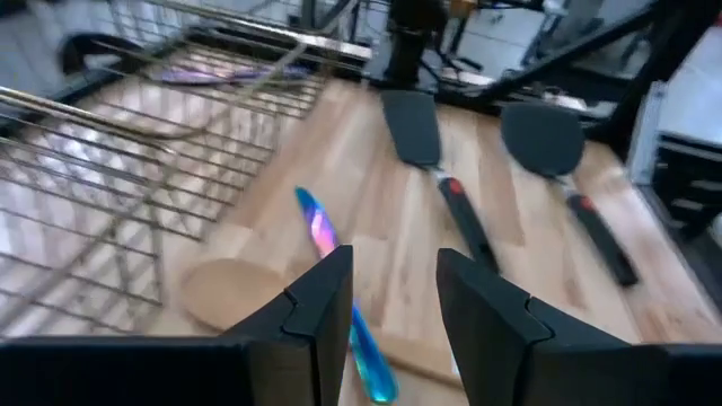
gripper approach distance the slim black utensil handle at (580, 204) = 314mm
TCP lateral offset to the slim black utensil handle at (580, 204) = 248mm to the right
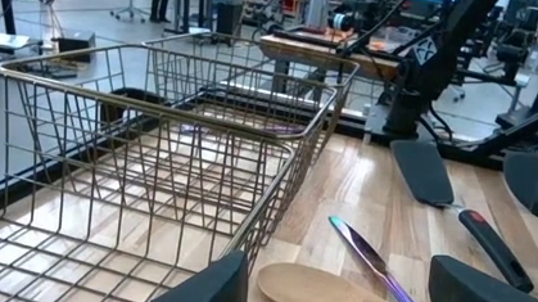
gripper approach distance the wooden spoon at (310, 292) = 216mm
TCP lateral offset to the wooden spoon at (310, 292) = 7mm to the left
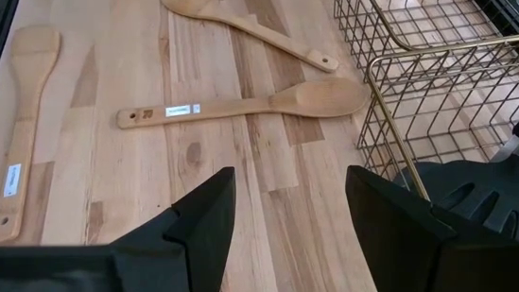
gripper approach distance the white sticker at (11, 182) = 184mm
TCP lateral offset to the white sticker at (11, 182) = 282mm to the left
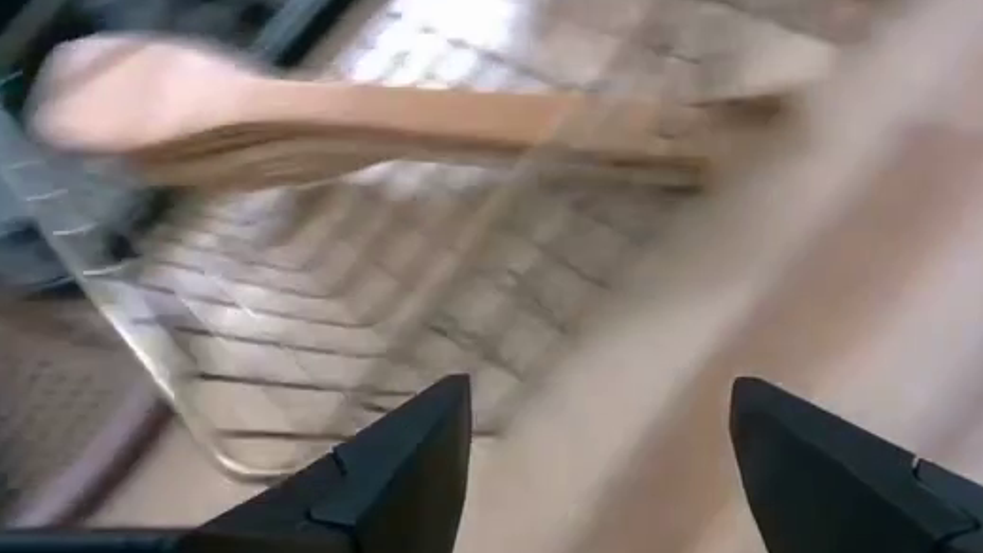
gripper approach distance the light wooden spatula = 205mm
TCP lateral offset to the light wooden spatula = 195mm to the left
